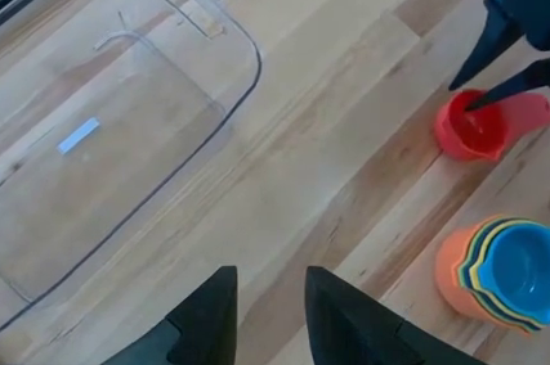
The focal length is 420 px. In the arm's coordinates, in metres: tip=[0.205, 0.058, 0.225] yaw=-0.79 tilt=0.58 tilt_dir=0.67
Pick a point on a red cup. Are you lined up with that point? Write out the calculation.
Red cup: pixel (477, 134)
Spot straight below the gripper: (231, 302)
Offset right in the image ≈ 0.223 m
Offset up in the image ≈ 0.150 m
Image right, in the arm's axes = (cos(yaw), sin(yaw)) = (cos(-0.79), sin(-0.79)) = (0.704, -0.710)
Image up, in the arm's axes = (-sin(yaw), cos(yaw)) = (0.710, 0.704)
Move = offset right * image right + offset up * image up = 0.223 * (0.704, -0.710) + 0.150 * (0.710, 0.704) = (0.263, -0.053) m
Target = tip + move = (0.205, 0.058) + (0.263, -0.053) = (0.468, 0.005) m
Distance to move = sqrt(0.263^2 + (-0.053)^2) = 0.268 m
Lined up (within 0.02 m)? 0.268 >= 0.02, so no
